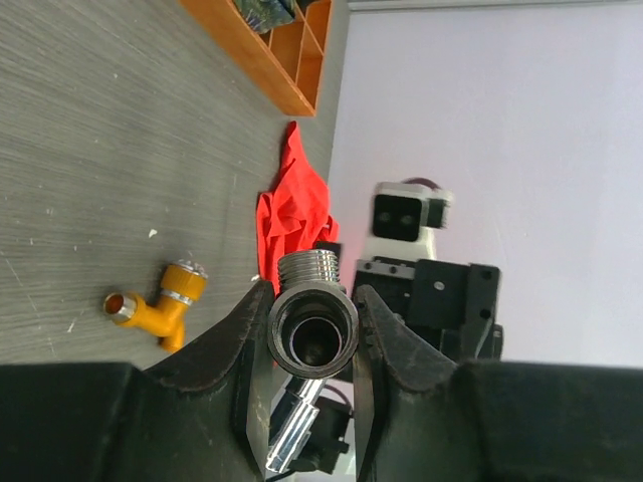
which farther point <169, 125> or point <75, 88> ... point <169, 125>
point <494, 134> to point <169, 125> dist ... 63 cm
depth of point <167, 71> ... 37 cm
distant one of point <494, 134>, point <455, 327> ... point <494, 134>
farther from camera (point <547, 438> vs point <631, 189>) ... point <631, 189>
